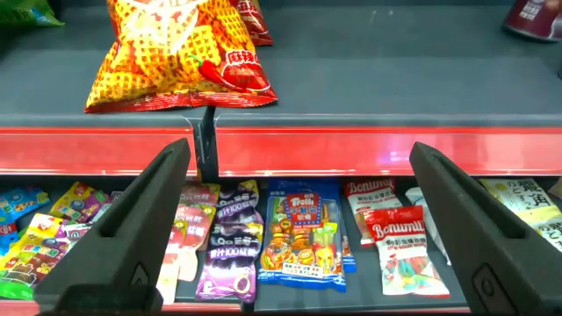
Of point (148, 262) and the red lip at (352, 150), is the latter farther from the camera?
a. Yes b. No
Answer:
a
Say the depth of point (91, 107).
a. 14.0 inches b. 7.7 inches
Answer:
b
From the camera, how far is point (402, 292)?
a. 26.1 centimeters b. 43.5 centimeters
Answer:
b
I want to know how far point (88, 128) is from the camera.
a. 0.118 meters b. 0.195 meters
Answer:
b
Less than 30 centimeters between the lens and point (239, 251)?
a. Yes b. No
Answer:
b
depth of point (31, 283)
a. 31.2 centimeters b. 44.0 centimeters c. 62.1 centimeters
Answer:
b
